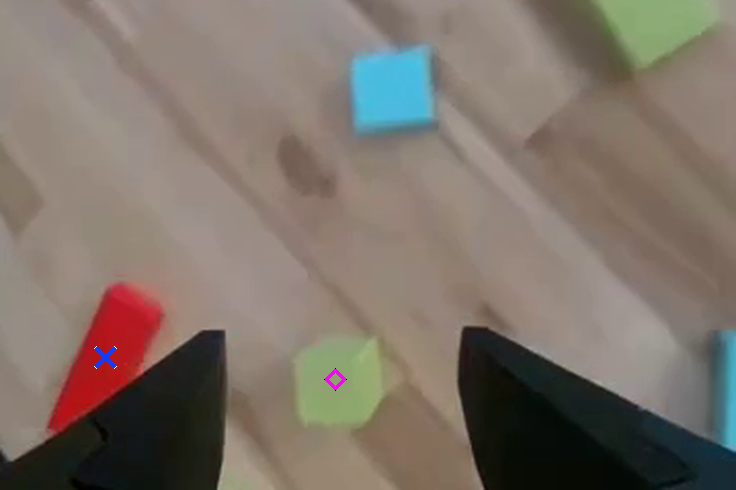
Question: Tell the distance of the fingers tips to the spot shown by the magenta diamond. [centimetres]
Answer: 16.6

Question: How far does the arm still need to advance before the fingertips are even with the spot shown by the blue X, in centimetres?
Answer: 19.5

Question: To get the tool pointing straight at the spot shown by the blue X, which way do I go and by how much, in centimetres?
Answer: left 10.2, down 11.5

